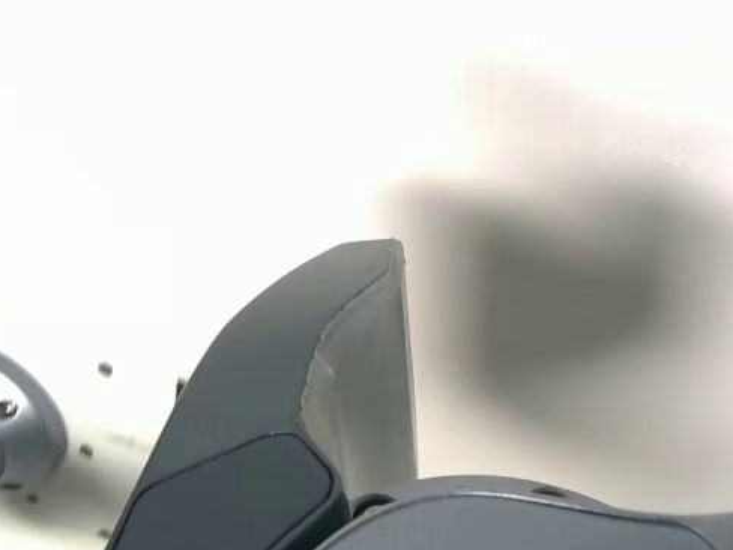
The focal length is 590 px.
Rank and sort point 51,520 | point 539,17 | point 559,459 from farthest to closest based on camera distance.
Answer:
point 51,520 → point 559,459 → point 539,17

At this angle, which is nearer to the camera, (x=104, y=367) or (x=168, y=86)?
(x=168, y=86)

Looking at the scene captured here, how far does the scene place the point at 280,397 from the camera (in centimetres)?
8.0

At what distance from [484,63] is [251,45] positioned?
88mm

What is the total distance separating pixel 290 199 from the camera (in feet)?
0.821

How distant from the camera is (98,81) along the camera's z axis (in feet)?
0.817

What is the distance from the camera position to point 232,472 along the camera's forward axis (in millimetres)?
70

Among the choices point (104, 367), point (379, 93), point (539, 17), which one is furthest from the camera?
point (104, 367)

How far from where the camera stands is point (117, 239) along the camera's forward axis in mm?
279

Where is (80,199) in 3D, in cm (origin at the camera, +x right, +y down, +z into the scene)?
(-13.0, -3.4, 27.5)

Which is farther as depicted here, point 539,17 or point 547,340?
point 547,340

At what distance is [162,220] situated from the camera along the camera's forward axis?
0.269 meters

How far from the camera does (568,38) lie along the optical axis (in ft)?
0.659

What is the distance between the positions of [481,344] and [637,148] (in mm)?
103

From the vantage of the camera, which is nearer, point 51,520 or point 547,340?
point 547,340

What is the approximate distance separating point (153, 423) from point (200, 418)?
0.887 feet

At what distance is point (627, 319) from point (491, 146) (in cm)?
9.1

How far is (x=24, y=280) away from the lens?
0.993ft

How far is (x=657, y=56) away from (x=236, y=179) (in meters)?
0.167

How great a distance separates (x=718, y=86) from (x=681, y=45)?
1.9 cm

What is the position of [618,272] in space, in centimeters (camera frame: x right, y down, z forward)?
(10.1, -0.1, 23.0)

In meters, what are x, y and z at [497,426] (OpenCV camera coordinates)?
(0.063, 0.072, 0.274)

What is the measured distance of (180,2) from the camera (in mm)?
228
